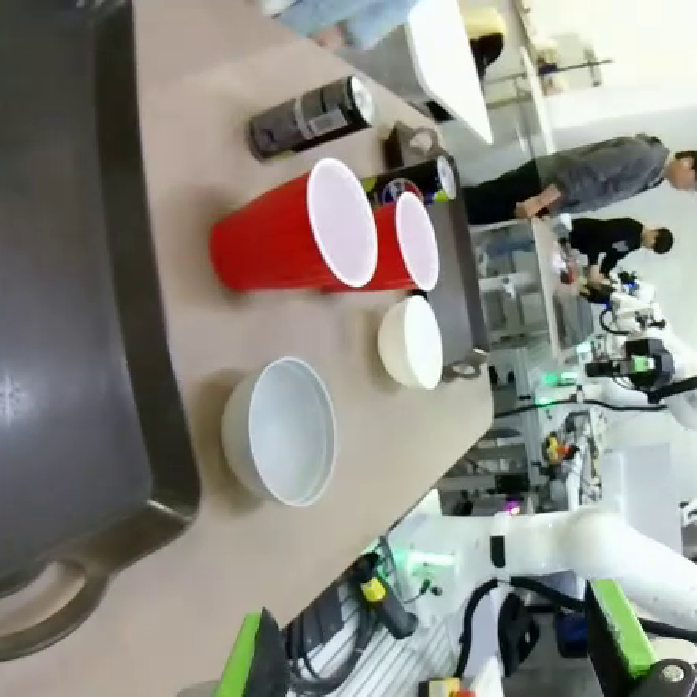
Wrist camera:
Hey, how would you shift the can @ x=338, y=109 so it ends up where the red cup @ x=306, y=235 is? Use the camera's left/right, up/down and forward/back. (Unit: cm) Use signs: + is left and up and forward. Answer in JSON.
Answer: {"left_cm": 1.3, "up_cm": -12.7, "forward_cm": -5.4}
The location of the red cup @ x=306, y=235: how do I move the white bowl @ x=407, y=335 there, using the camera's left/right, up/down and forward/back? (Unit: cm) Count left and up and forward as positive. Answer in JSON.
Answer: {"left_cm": 7.5, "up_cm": 3.8, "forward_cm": -32.4}
